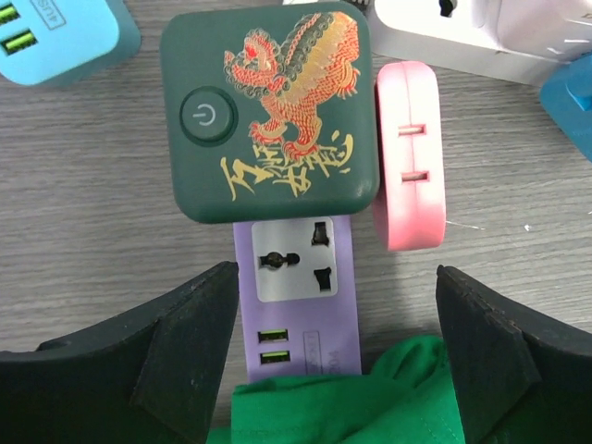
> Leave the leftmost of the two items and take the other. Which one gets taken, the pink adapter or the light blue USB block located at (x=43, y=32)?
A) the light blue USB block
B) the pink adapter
B
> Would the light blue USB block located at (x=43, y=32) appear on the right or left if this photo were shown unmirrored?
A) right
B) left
B
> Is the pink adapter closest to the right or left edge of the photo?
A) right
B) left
A
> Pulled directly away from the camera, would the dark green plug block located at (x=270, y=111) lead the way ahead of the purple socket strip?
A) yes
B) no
B
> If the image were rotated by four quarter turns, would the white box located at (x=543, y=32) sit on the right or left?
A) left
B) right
B
